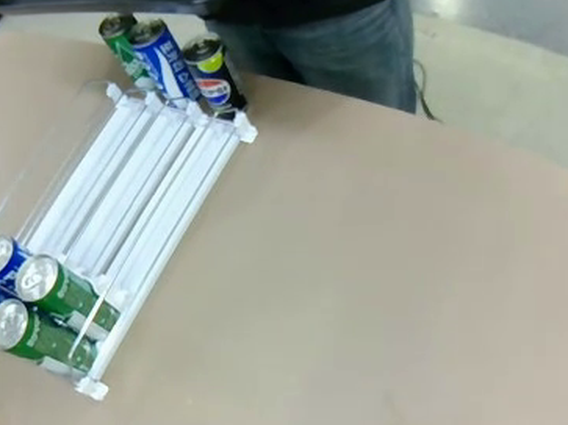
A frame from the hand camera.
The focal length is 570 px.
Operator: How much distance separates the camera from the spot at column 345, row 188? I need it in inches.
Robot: 25.3 in.
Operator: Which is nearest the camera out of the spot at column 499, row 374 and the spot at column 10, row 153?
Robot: The spot at column 499, row 374.
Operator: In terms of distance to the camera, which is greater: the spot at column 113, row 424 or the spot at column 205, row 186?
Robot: The spot at column 205, row 186.
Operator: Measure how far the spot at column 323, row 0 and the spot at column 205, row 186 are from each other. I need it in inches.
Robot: 11.6 in.
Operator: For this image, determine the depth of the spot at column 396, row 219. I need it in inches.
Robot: 24.0 in.
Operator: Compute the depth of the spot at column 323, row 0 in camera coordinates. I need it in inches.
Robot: 28.6 in.
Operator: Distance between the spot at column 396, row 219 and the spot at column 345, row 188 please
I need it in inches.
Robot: 2.8 in.
